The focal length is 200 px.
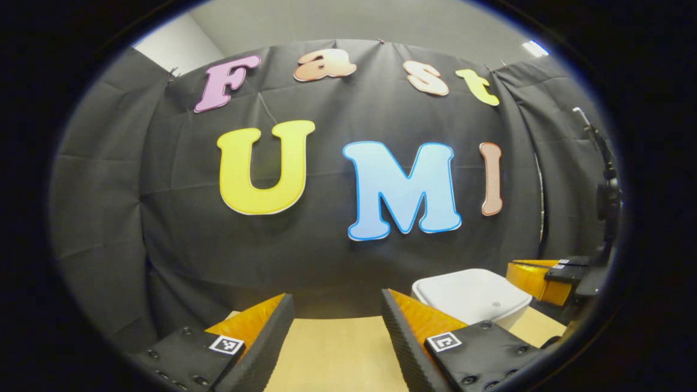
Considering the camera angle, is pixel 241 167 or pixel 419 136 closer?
pixel 241 167

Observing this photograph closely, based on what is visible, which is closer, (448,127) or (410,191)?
(410,191)

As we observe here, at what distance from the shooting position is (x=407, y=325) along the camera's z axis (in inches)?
3.14

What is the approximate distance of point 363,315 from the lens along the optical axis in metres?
0.573

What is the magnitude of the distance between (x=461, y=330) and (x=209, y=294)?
84.5 centimetres

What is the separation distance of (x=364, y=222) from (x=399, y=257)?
0.178 meters

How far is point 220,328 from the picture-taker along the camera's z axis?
0.208 feet

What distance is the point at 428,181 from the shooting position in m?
0.610

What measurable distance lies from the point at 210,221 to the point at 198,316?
544 mm

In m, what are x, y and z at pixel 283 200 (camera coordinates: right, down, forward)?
(-0.202, 0.014, 0.576)

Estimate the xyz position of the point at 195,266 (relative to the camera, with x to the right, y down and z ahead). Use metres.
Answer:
(-0.592, 0.304, 0.518)

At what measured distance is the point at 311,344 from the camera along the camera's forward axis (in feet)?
1.385

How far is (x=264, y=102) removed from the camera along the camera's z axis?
653mm

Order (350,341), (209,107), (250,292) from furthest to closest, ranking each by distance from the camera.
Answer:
1. (209,107)
2. (250,292)
3. (350,341)

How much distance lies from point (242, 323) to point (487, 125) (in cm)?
107.7

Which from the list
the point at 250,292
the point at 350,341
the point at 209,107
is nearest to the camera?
the point at 350,341

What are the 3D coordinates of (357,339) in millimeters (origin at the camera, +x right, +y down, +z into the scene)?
(41, 528, 461)

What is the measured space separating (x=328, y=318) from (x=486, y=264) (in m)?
0.686

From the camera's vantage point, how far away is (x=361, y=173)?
59.7 cm

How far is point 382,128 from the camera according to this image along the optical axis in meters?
0.653

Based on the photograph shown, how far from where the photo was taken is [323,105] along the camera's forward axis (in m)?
0.665

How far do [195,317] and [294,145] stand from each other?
982mm
